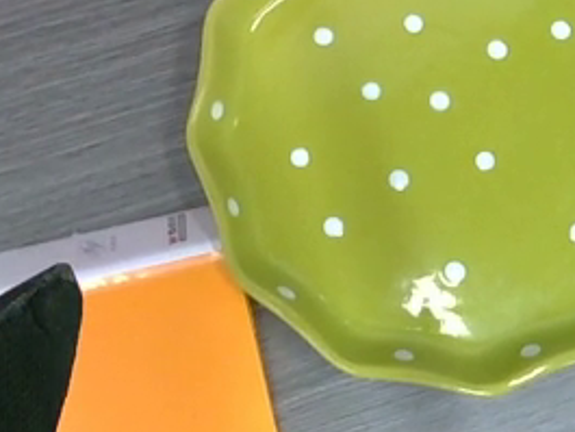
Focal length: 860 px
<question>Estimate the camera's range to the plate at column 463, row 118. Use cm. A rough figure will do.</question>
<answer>32 centimeters</answer>
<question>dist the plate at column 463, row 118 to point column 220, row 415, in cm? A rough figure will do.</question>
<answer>14 centimeters</answer>
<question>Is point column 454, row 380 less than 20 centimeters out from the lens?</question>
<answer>no</answer>
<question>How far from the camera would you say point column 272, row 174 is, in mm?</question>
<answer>316 millimeters</answer>
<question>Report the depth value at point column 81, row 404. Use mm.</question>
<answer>311 millimeters</answer>
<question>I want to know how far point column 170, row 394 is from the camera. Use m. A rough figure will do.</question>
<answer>0.31 meters</answer>
